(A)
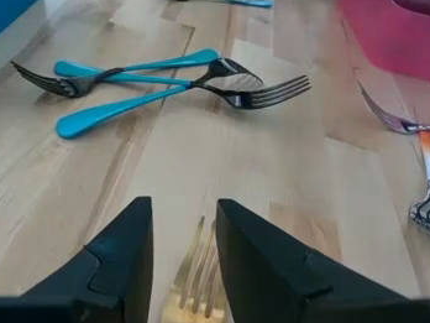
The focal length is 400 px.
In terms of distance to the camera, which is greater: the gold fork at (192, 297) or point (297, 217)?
Probably point (297, 217).
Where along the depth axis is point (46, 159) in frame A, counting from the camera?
Approximately 237 mm.
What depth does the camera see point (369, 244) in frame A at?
About 264 mm.
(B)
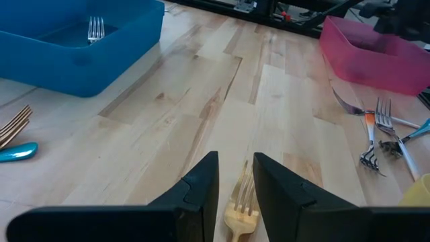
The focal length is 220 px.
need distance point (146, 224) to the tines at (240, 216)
Looks like 160 mm.
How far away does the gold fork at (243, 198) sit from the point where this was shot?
That's 201 mm.
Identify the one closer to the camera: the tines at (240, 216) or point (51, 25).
The tines at (240, 216) are closer.
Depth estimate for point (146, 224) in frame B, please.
It's about 35 mm away.
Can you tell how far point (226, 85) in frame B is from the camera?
It's roughly 351 mm from the lens.
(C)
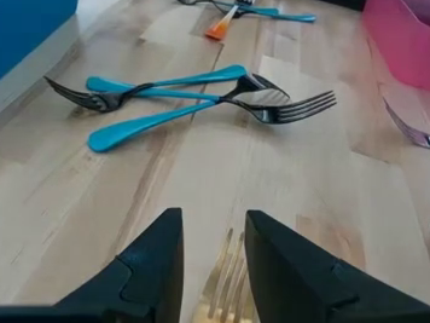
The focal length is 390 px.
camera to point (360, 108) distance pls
401 mm from the camera.
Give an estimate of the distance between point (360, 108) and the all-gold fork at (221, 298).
Somewhere around 273 mm.
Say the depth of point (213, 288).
Maybe 205 mm.
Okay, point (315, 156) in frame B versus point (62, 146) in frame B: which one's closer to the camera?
I'd say point (62, 146) in frame B.
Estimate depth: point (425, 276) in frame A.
It's about 258 mm away.
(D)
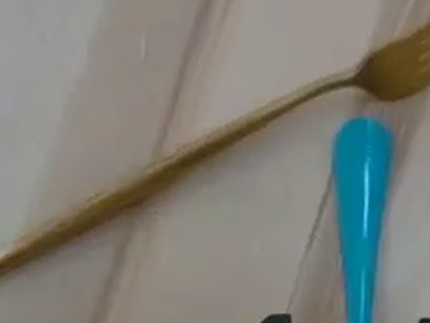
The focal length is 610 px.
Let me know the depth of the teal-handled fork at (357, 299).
181 mm from the camera.
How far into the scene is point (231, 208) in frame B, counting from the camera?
Point (231, 208) in frame B sits about 189 mm away.
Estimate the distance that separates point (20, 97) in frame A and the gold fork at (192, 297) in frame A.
Roughly 189 mm in a straight line.
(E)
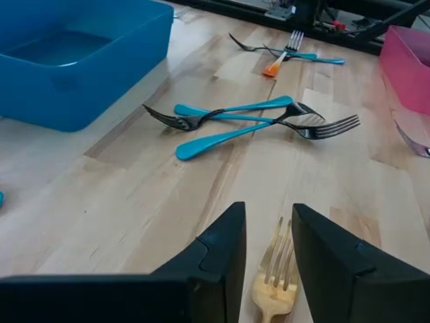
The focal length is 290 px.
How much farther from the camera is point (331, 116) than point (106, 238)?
172 mm farther.
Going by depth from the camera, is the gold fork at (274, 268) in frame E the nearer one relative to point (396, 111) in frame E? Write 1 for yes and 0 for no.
1
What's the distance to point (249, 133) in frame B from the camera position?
Roughly 271 mm from the viewpoint.
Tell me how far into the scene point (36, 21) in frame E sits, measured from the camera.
Approximately 428 mm.
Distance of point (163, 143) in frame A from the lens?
The depth is 280 mm.
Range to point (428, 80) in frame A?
It's roughly 486 mm from the lens.
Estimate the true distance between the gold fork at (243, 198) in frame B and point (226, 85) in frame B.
The distance is about 199 mm.
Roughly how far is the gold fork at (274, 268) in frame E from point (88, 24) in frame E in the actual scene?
They're about 459 mm apart.
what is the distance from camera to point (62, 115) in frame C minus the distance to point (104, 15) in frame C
That's about -155 mm.
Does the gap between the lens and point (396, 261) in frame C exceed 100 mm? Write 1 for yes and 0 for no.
1
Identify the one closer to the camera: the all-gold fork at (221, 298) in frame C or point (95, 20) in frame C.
Pretty sure it's the all-gold fork at (221, 298) in frame C.
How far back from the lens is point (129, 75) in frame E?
Roughly 350 mm.
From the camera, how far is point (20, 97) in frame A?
Estimated at 273 mm.
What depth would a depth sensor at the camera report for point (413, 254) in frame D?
It's 185 mm away.
